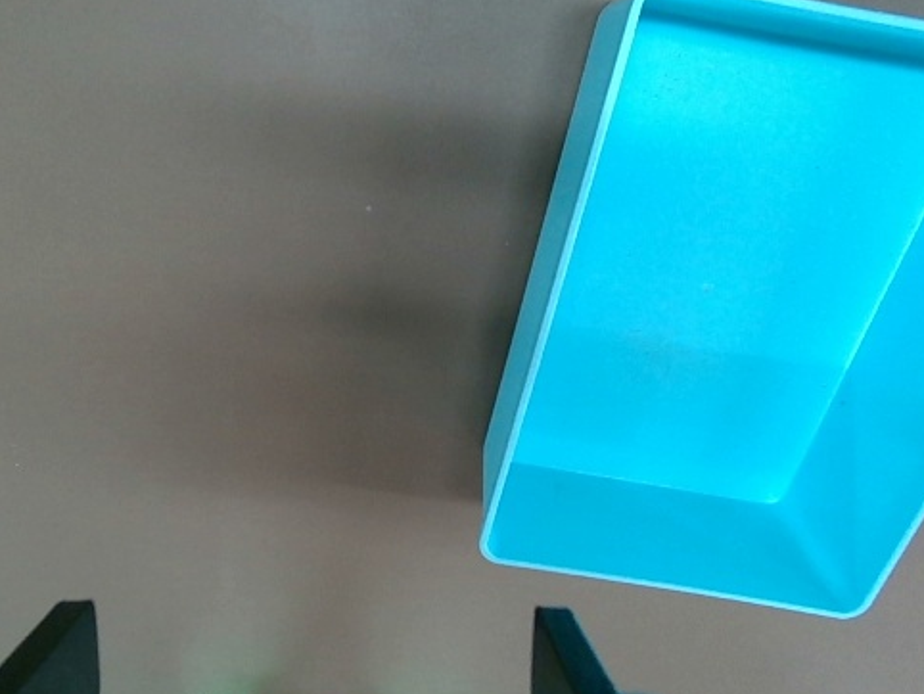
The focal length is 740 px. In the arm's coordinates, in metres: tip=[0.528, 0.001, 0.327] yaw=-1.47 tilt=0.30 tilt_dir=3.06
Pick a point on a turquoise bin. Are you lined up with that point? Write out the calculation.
Turquoise bin: pixel (739, 401)
Going straight down, the gripper lands at: (378, 238)
Gap right in the image: about 0.244 m
Gap up in the image: about -0.110 m
Image right, in the arm's axes = (cos(yaw), sin(yaw)) = (cos(-1.47), sin(-1.47)) = (0.101, -0.995)
Image up, in the arm's axes = (-sin(yaw), cos(yaw)) = (0.995, 0.101)
Move = gap right * image right + gap up * image up = 0.244 * (0.101, -0.995) + (-0.110) * (0.995, 0.101) = (-0.085, -0.254) m
New position = tip + move = (0.528, 0.001) + (-0.085, -0.254) = (0.443, -0.253) m
Distance to move = sqrt((-0.085)^2 + (-0.254)^2) = 0.268 m
Lined up (within 0.02 m)? 0.268 >= 0.02, so no
